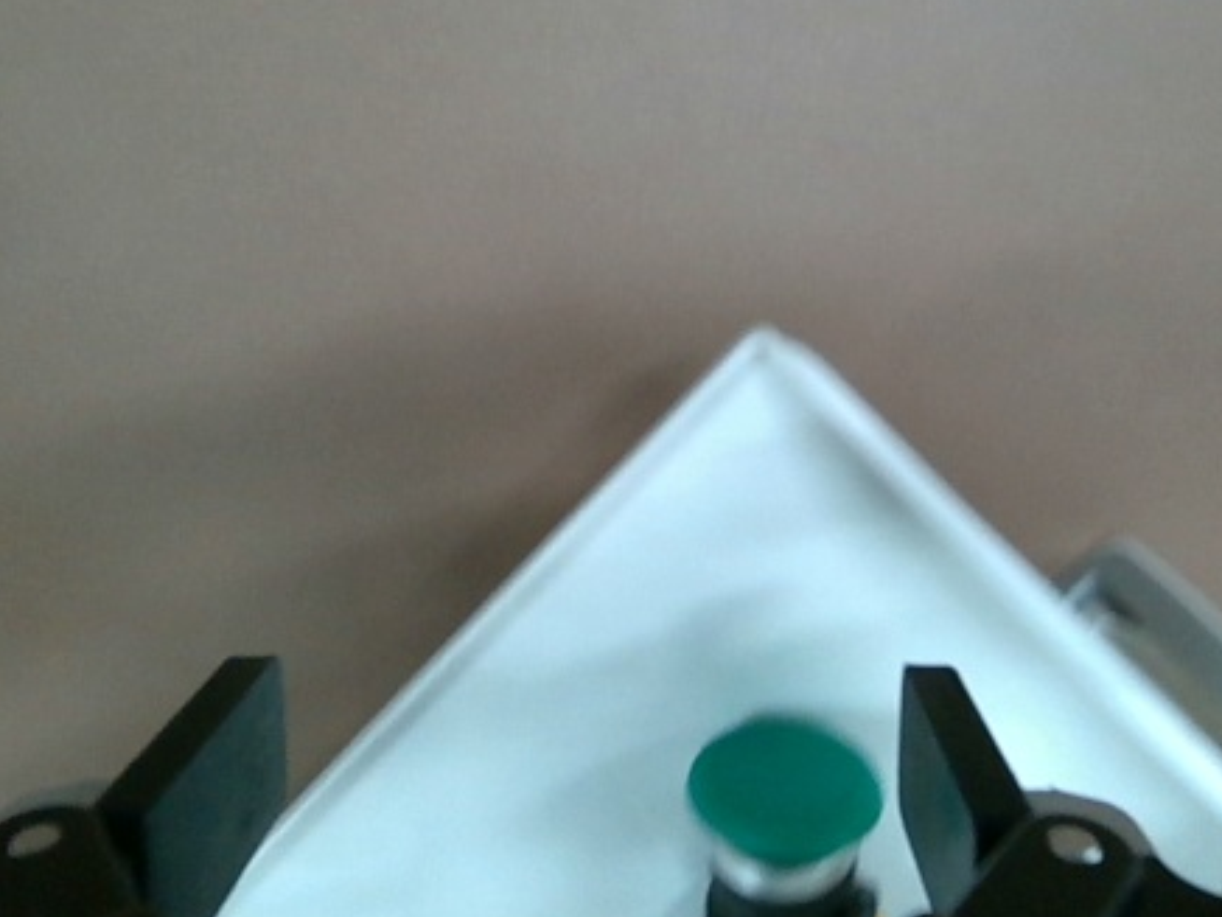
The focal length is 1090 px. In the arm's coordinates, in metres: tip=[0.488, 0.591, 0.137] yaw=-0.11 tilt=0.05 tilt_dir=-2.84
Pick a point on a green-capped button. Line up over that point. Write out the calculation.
Green-capped button: at (783, 789)
Going straight down, the gripper lands at: (638, 525)
Error right in the picture ≈ 0.031 m
Error up in the picture ≈ -0.049 m
Picture right, in the arm's axes = (cos(yaw), sin(yaw)) = (cos(-0.11), sin(-0.11)) = (0.994, -0.110)
Picture up, in the arm's axes = (-sin(yaw), cos(yaw)) = (0.110, 0.994)
Move = error right · picture right + error up · picture up = 0.031 · (0.994, -0.110) + (-0.049) · (0.110, 0.994) = (0.025, -0.052) m
Target = tip + move = (0.488, 0.591) + (0.025, -0.052) = (0.513, 0.539) m
Distance to move = √(0.025² + (-0.052)²) = 0.058 m
Lined up to begin with (within 0.02 m)? 0.058 ≥ 0.02, so no
